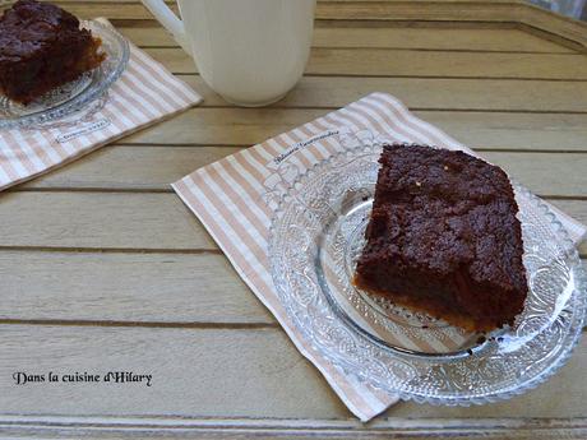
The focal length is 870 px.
Input: How do the spot at pixel 73,200 and the spot at pixel 458,228 compare, which is closer to the camera?
Output: Going with the spot at pixel 458,228.
Input: How far off is the spot at pixel 420,369 from whoever took this picture?
Output: 31.3 centimetres or so.
Input: Camera-to-brownie slice at 444,239 range?
Output: Close to 32.8 centimetres.
Input: Along the viewing direction, how far away is the spot at pixel 89,221?
Output: That's 37.5 centimetres.
